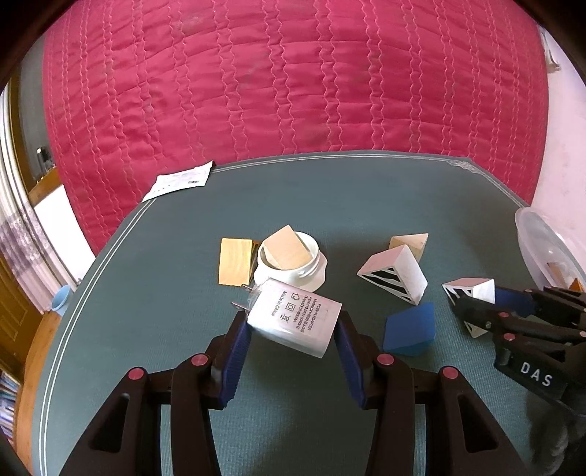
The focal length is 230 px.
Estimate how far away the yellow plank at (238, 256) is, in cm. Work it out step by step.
Physical span ≈ 4.2 cm
Edge pixels: (235, 286), (240, 238)
Span in the image = sqrt((240 - 235)^2 + (286 - 238)^2) = 48 px
Depth = focal length * physical span / span in the image = 230 * 4.2 / 48 = 20.1 cm
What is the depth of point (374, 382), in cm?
7.0
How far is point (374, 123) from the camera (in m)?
0.409
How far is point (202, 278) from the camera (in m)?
0.203
